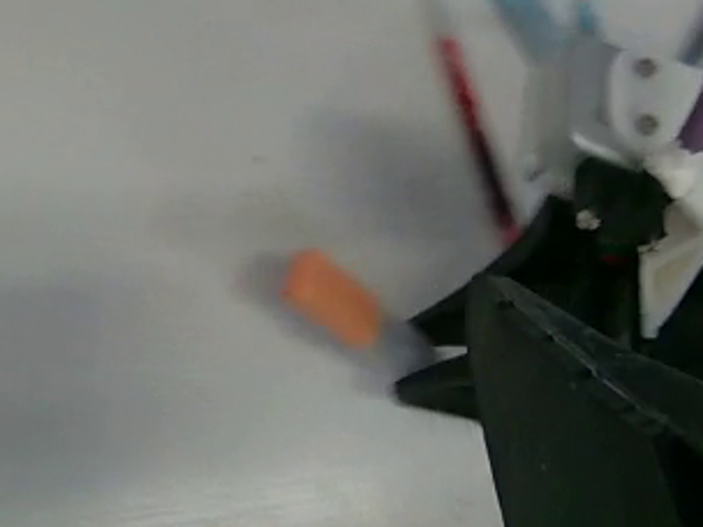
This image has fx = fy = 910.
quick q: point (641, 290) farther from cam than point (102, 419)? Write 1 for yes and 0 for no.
0
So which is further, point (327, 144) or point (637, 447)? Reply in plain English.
Point (327, 144) lies farther out.
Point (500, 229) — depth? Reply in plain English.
It's about 0.459 m away.
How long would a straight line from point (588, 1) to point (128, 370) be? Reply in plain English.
Close to 0.308 m.
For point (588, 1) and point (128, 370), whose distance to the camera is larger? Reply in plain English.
Probably point (588, 1).
